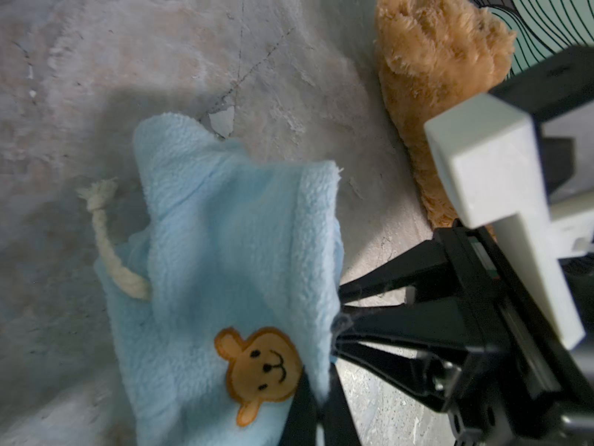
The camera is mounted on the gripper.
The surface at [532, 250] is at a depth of 7.4 centimetres.
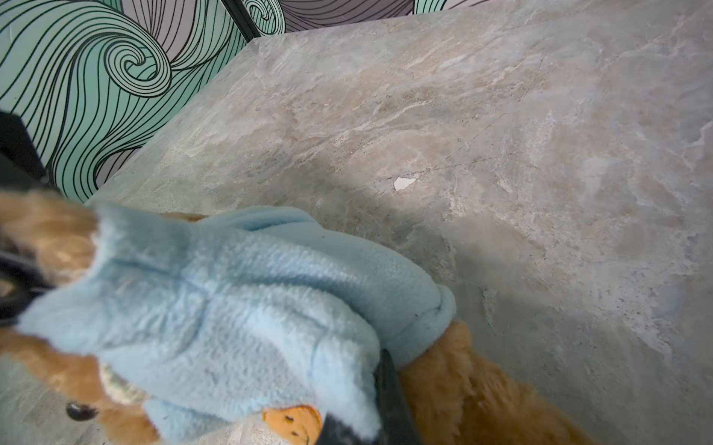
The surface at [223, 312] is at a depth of 6.7 centimetres.
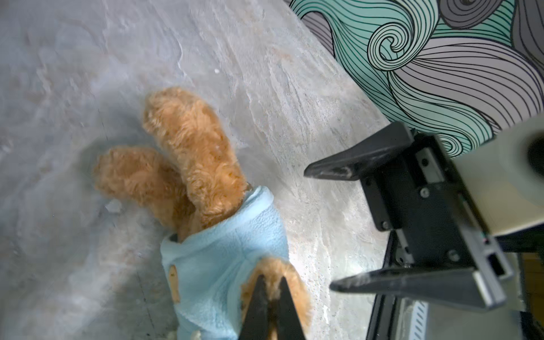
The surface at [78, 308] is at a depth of 18.2 centimetres.
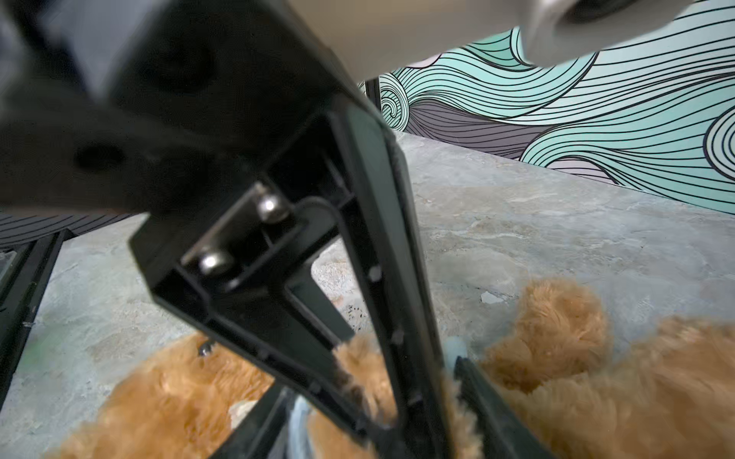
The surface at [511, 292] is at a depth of 26.7 centimetres.
